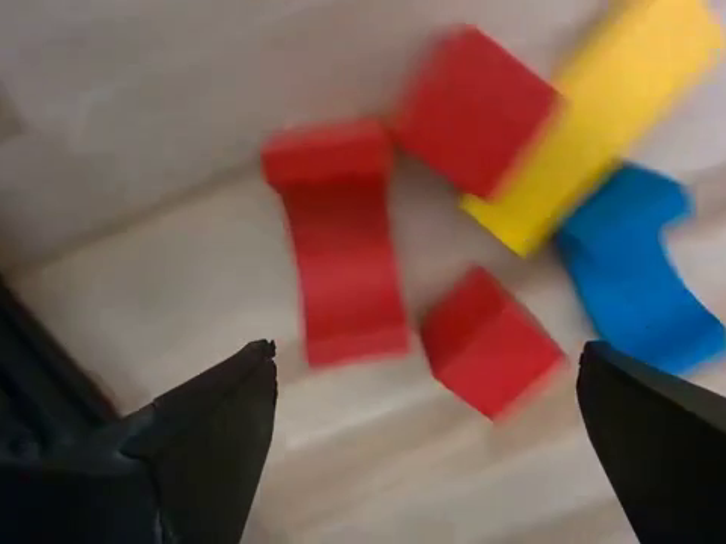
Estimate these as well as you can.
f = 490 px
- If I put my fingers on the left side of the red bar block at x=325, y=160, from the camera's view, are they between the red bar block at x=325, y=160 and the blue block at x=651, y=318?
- no
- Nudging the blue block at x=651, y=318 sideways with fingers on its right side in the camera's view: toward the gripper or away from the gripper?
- toward the gripper
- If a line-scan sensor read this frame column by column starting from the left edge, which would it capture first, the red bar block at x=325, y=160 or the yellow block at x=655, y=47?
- the red bar block
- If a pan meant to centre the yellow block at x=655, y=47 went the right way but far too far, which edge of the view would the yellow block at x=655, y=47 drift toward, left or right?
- left
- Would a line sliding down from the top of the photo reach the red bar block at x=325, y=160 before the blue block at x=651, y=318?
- yes
